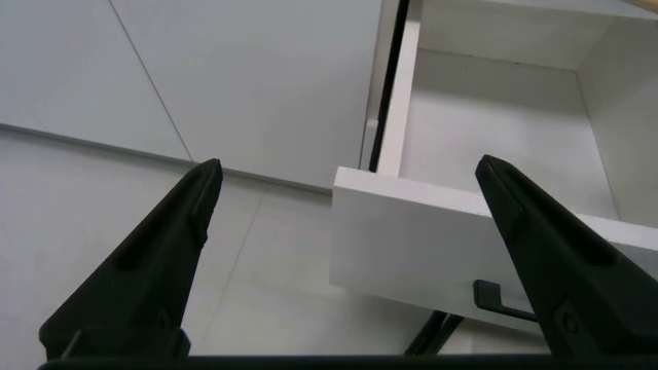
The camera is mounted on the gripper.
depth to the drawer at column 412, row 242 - 11 inches
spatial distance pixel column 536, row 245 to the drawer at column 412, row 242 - 7 inches
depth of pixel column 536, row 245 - 4 inches
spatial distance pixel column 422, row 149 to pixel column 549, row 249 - 16 inches
